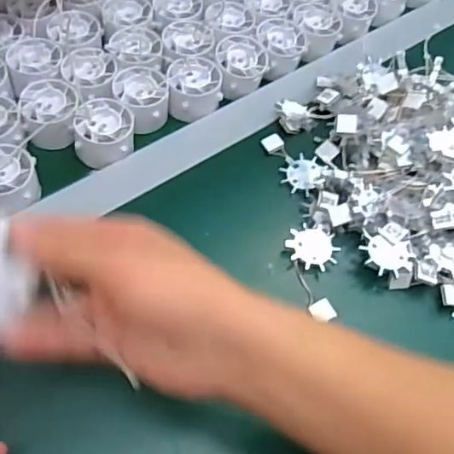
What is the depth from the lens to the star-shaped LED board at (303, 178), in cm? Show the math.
Edges: (280, 168), (326, 168)
Actual size across the view: about 3.9 cm
Apparent size = 326 - 280 = 46 px
Focal length: about 540 px
Distance = focal length * actual size / apparent size = 540 * 3.9 / 46 = 45.8 cm
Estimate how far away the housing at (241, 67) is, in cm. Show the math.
Edges: (236, 35), (236, 99)
Actual size across the view: about 6.1 cm
Apparent size = 99 - 35 = 64 px
Distance = focal length * actual size / apparent size = 540 * 6.1 / 64 = 51.5 cm
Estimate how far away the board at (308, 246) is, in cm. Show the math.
Edges: (284, 248), (339, 248)
Actual size across the view: about 4.3 cm
Apparent size = 339 - 284 = 55 px
Distance = focal length * actual size / apparent size = 540 * 4.3 / 55 = 42.2 cm
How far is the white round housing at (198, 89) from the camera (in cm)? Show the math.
Edges: (192, 56), (192, 122)
Actual size across the view: about 6.1 cm
Apparent size = 122 - 56 = 66 px
Distance = focal length * actual size / apparent size = 540 * 6.1 / 66 = 49.9 cm
